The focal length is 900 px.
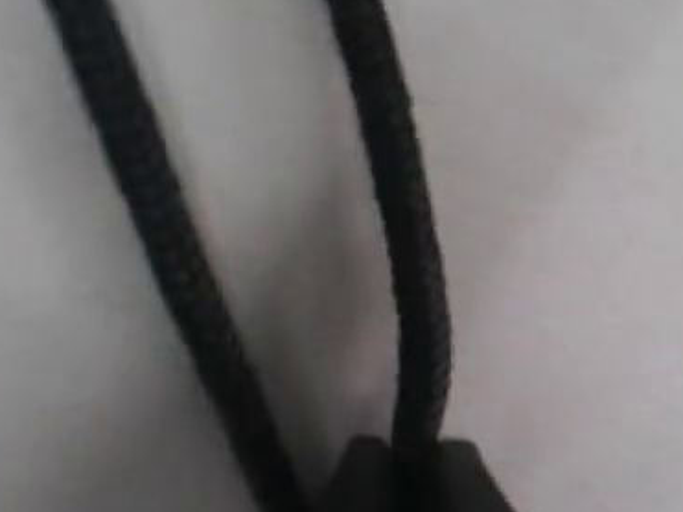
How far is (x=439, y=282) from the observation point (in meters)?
0.108

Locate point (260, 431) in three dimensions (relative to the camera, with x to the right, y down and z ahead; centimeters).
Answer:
(-1.0, 2.1, 11.0)

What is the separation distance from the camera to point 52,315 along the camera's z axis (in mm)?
103

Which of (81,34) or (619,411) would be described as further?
(619,411)

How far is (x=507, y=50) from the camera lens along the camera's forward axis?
0.357 ft

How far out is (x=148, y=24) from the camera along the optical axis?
9.9 cm

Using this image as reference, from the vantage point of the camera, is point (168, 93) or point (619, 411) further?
point (619, 411)

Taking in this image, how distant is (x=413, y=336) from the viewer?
0.359 feet

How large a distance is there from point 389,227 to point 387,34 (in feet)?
0.072

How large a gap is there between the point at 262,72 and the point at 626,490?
0.077 meters

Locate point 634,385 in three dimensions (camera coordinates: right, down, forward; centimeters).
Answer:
(4.1, 1.8, 12.4)

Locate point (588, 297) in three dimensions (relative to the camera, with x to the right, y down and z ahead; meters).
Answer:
(0.033, 0.005, 0.119)

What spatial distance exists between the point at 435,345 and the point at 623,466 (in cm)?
3.8

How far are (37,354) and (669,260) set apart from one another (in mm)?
81

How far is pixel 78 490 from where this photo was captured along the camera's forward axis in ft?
0.354

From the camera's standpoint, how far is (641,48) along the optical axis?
0.371 ft

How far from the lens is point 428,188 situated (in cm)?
10.7

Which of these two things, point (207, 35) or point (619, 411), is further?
point (619, 411)

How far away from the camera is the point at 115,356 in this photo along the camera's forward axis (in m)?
0.106

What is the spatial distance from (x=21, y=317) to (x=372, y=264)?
0.132ft
